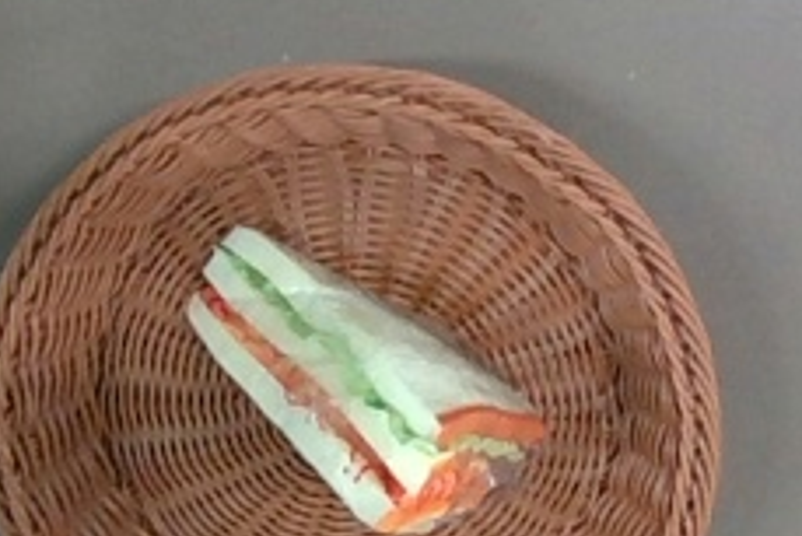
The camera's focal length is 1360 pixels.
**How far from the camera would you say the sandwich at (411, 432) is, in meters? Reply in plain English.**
In this image, the depth of the sandwich at (411, 432) is roughly 0.478 meters.

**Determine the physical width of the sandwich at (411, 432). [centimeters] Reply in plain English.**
The breadth of the sandwich at (411, 432) is about 6.8 centimeters.

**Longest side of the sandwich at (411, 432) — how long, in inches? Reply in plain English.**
At its longest, the sandwich at (411, 432) measures roughly 5.7 inches.

